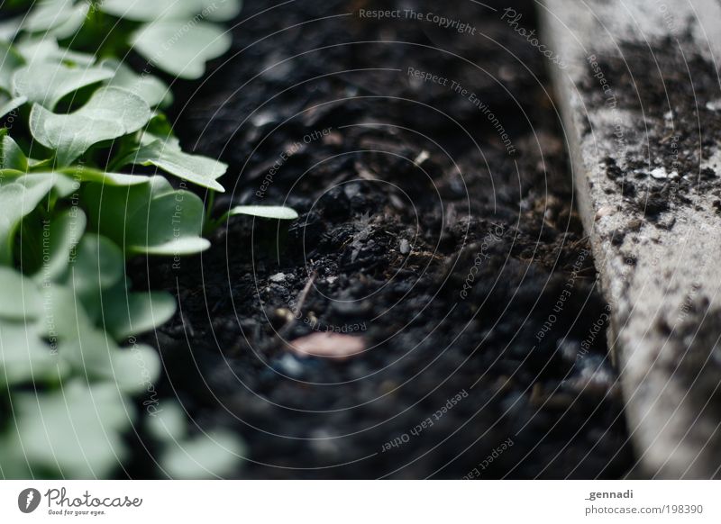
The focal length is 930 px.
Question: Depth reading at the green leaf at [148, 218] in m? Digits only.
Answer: 0.164

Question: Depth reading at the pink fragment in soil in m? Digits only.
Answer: 0.169

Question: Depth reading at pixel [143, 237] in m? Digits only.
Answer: 0.163

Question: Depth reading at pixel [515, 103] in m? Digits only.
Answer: 0.200

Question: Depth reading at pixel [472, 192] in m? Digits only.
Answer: 0.187

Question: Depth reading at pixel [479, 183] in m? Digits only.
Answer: 0.188

